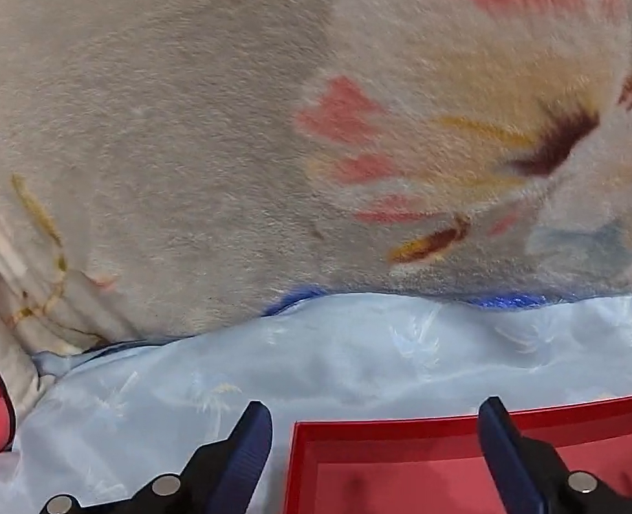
Operator: I'd like to know which is nearer the camera: the spot at <68, 311> or the spot at <627, 88>.
Robot: the spot at <627, 88>
Operator: I need to know: is the spot at <87, 344> over 100 millimetres from the camera? Answer yes or no.
Robot: yes
Operator: What depth does the camera see the spot at <353, 140> at?
Robot: around 204 millimetres
Operator: Depth check: is the spot at <459, 45> in front of the spot at <291, 287> from the camera's point of view? Answer yes or no.
Robot: yes
Operator: What's the distance to the spot at <607, 450> from the camera position?
Robot: around 173 millimetres
